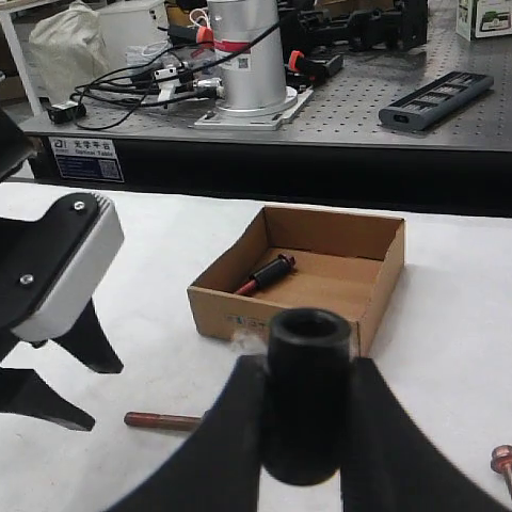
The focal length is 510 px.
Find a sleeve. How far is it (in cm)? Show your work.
Pixel: (307, 428)
Opposite edges: (301, 486), (312, 308)
Span in pixels = sqrt((312 - 301)^2 + (486 - 308)^2) = 178 px
True span ≈ 3.6 cm
Distance = focal length * true span / span in pixels = 510 * 3.6 / 178 = 10.3 cm
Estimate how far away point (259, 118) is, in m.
0.723
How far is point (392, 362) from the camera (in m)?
0.404
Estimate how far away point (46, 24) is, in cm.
302.7
